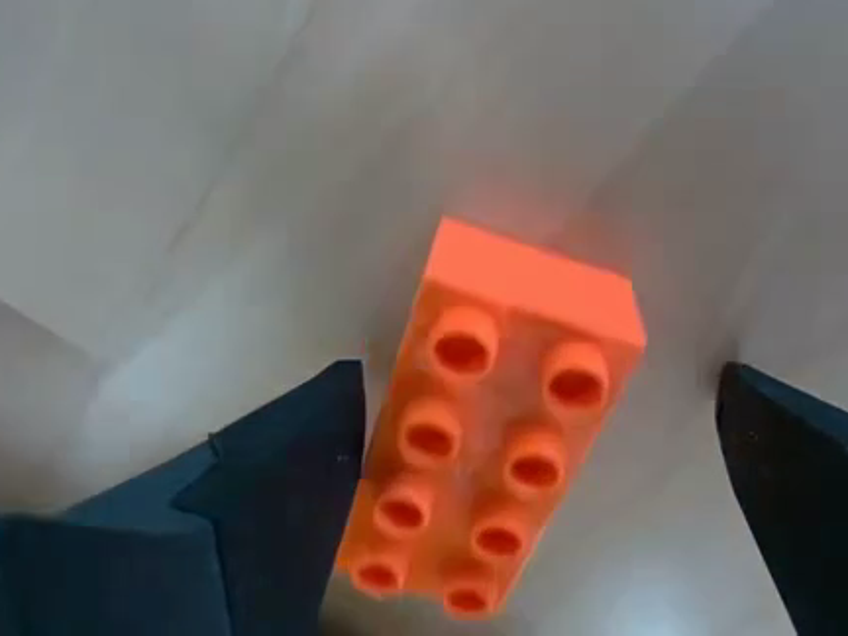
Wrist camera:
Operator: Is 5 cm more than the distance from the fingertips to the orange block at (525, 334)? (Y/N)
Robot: Y.
